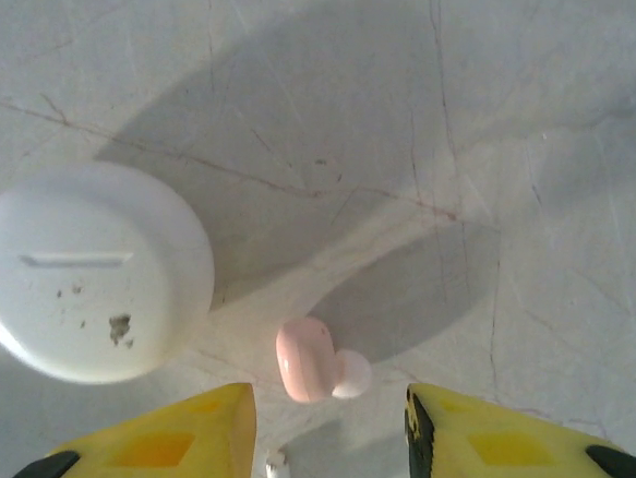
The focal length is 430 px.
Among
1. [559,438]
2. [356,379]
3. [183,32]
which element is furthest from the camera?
[356,379]

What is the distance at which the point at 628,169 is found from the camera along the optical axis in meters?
0.113

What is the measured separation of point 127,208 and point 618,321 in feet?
0.440

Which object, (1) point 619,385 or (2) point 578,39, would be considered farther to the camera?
(1) point 619,385

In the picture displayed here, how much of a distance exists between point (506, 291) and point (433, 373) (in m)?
0.031

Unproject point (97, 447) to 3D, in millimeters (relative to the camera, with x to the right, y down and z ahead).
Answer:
(-34, 32, 65)

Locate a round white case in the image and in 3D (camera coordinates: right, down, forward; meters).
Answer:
(94, 271), at (-0.045, 0.006, 0.085)

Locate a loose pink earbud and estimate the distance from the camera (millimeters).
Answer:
[307, 360], 111 millimeters

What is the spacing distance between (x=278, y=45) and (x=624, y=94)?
0.088 meters

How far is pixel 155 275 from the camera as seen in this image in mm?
88

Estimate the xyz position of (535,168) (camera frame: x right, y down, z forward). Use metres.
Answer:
(0.056, -0.018, 0.110)

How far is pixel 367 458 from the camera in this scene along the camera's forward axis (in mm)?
124

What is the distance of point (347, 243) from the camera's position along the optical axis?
4.35 inches

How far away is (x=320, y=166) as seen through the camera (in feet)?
0.347

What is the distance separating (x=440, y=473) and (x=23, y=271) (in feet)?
0.280

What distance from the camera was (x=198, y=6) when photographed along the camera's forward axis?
96 millimetres

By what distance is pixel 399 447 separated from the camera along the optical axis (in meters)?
0.125

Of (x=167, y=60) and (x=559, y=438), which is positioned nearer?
(x=559, y=438)

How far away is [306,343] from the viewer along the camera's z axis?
11.2cm
